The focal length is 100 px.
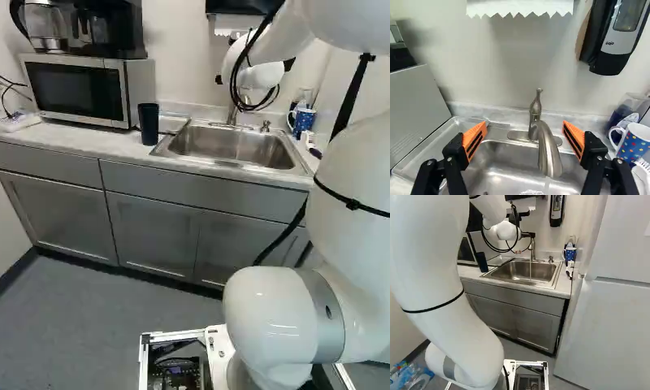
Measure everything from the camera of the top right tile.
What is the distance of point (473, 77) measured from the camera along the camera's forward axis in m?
0.478

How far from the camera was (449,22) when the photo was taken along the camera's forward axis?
1.209ft

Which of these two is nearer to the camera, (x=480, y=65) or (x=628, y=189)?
(x=628, y=189)

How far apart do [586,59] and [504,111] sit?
0.426 metres

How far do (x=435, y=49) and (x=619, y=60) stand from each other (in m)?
0.703

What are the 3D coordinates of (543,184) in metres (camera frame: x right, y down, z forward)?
(0.094, 0.398, 0.459)

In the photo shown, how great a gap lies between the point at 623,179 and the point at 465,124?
637mm

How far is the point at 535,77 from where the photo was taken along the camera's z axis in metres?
0.425

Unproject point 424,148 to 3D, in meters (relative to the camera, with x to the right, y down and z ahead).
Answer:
(-0.438, 0.205, 0.416)

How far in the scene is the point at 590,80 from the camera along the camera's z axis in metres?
0.392

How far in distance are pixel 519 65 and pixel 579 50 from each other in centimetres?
23.1

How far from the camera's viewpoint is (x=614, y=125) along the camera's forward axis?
0.382 meters

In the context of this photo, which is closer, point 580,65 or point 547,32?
point 547,32

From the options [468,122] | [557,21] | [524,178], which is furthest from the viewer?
[468,122]

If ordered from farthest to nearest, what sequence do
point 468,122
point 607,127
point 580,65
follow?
point 468,122 > point 607,127 > point 580,65

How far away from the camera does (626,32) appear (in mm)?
227

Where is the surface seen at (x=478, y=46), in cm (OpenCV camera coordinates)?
(-18.8, -23.1, 39.8)

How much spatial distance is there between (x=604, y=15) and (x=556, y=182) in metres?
0.646

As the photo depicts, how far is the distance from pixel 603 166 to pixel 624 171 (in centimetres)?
1.7

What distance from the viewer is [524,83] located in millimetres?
448

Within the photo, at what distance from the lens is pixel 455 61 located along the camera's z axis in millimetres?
450

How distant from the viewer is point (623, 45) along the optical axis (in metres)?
0.241

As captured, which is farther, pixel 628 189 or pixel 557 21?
pixel 557 21
